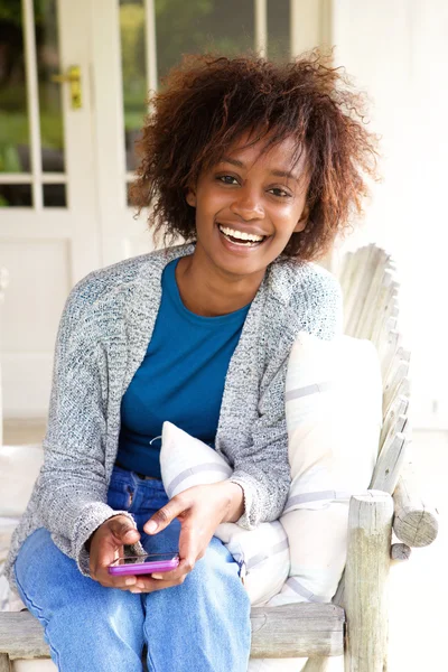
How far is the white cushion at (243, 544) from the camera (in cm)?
150.0
